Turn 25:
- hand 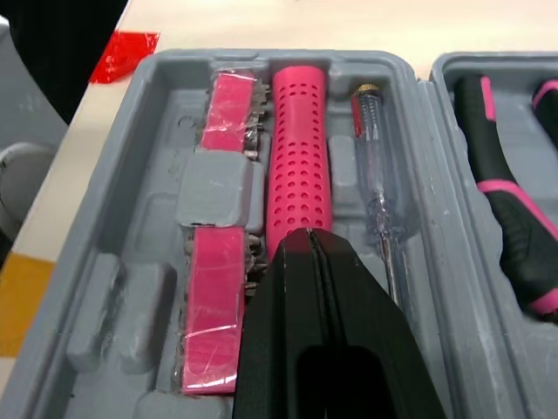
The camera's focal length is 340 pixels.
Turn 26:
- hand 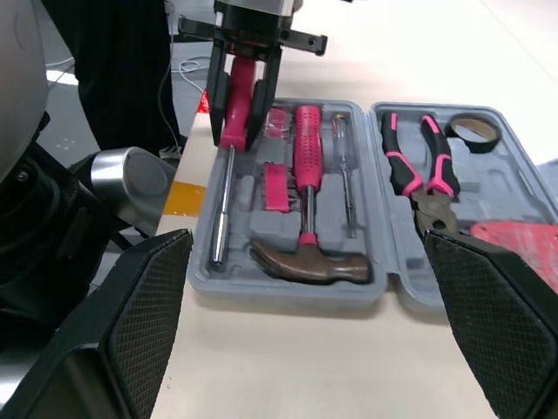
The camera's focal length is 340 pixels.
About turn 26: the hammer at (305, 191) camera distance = 24.7 cm
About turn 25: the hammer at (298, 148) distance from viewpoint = 12.3 cm
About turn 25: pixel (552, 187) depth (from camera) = 11.9 cm
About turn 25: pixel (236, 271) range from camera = 10.1 cm
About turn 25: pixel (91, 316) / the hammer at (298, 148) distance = 8.6 cm
